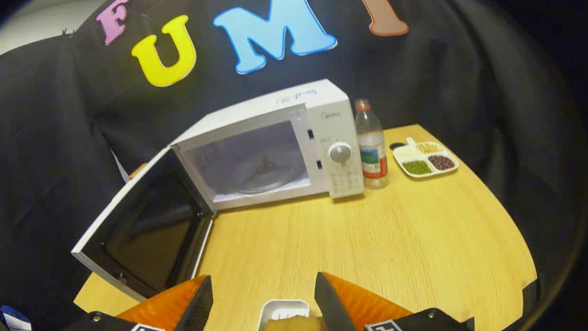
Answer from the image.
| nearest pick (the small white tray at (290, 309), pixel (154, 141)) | The small white tray at (290, 309) |
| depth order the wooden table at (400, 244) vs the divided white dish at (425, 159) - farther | The divided white dish |
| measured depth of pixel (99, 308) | 28 cm |
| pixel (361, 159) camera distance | 46 cm |
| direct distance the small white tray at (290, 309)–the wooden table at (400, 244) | 22 cm |
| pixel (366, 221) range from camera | 40 cm |
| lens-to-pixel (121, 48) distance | 64 cm |
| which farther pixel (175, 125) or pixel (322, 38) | Pixel (175, 125) |
